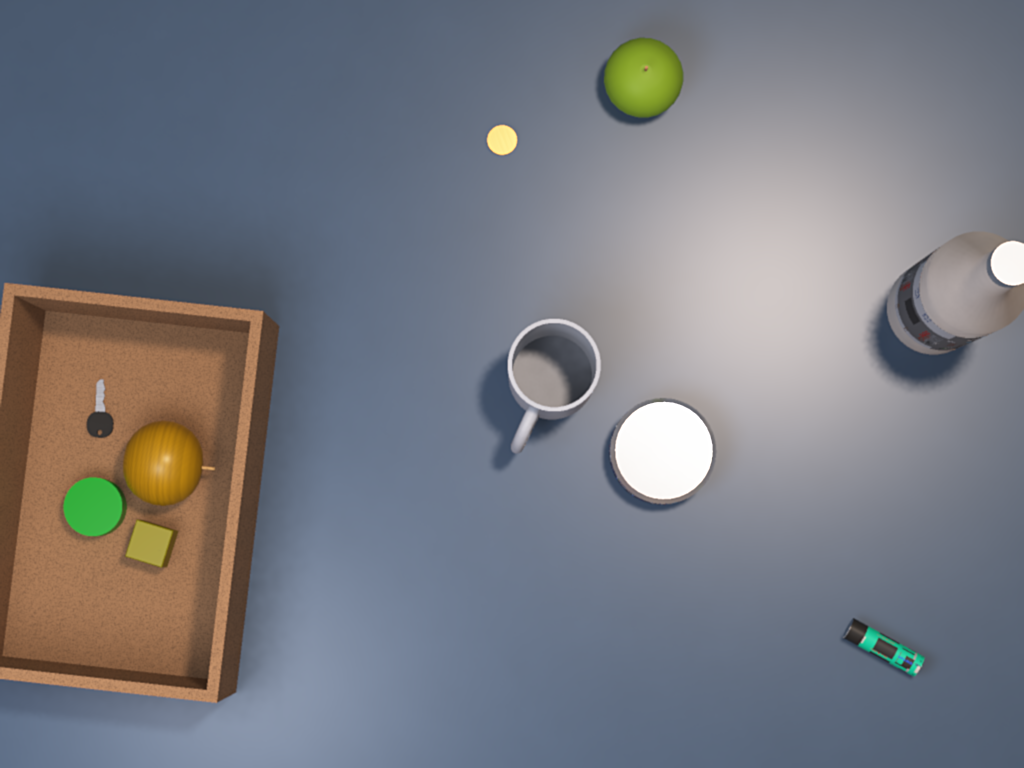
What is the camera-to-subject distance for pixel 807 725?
184.3cm

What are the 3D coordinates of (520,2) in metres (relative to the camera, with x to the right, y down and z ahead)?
(0.007, -0.316, 1.885)

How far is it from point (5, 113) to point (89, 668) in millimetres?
462

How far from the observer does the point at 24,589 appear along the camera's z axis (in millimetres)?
1849

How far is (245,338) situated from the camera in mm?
1863

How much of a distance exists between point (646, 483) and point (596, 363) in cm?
12.6

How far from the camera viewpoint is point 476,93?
187.9 cm

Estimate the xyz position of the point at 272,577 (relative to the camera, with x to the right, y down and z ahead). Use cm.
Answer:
(-19.5, 15.7, 185.2)

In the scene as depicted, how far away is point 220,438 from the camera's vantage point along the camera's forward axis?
185.7 centimetres

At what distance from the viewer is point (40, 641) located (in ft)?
6.06

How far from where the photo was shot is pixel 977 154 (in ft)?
6.15

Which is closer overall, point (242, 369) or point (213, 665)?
point (213, 665)

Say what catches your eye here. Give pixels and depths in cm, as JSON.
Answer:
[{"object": "key", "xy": [100, 415], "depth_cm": 185.5}, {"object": "cap", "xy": [95, 507], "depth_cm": 183.1}]

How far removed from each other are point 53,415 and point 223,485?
0.494 feet

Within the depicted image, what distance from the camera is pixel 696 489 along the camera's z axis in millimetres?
1824

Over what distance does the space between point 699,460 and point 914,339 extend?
197 mm

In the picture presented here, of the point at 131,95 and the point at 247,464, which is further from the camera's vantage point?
the point at 131,95
